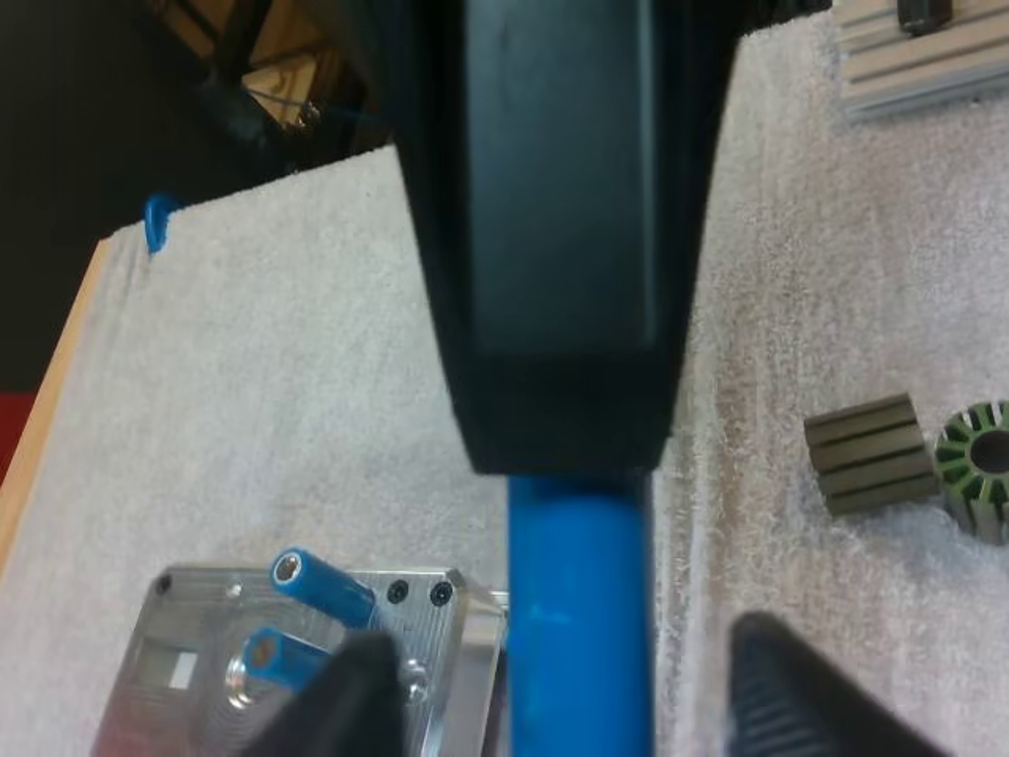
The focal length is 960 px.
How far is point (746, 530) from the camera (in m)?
0.41
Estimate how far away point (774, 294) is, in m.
0.46
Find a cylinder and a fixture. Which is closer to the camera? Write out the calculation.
Cylinder: pixel (580, 633), depth: about 11.2 cm
Fixture: pixel (197, 617), depth: about 45.2 cm
Comparison: 11.2 < 45.2
Closer to the camera: cylinder
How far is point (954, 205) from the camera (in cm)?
43.2
